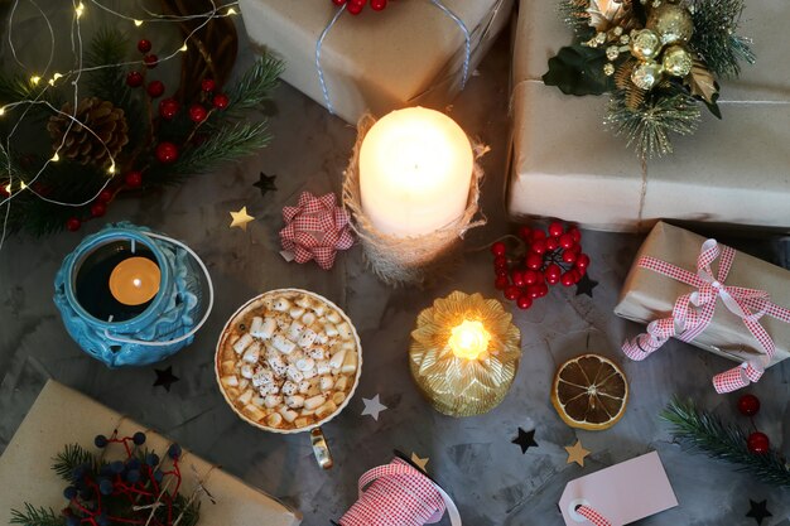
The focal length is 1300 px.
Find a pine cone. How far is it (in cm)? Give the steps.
Pixel: (90, 131)
Endpoints: (49, 133), (128, 131)
Size in pixels = √((128 - 49)² + (133 - 131)²) = 79 px
True size ≈ 5.6 cm
Distance = focal length · true size / size in pixels = 1300 · 5.6 / 79 = 92.2 cm
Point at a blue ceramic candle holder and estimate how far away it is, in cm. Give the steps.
Pixel: (134, 322)
Endpoints: (56, 293), (212, 303)
Size in pixels = √((212 - 56)² + (303 - 293)²) = 156 px
True size ≈ 10.8 cm
Distance = focal length · true size / size in pixels = 1300 · 10.8 / 156 = 90.0 cm
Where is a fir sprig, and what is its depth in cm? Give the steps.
Pixel: (653, 120)
Endpoints: (605, 122), (699, 117)
Size in pixels = √((699 - 605)² + (122 - 117)²) = 94 px
True size ≈ 6.4 cm
Distance = focal length · true size / size in pixels = 1300 · 6.4 / 94 = 88.5 cm
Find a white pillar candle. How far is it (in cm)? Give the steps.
Pixel: (415, 172)
Endpoints: (401, 236), (427, 109)
Size in pixels = √((427 - 401)² + (236 - 109)²) = 130 px
True size ≈ 8.7 cm
Distance = focal length · true size / size in pixels = 1300 · 8.7 / 130 = 87.0 cm
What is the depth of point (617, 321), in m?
0.97
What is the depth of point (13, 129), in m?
0.99
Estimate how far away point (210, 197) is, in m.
1.01
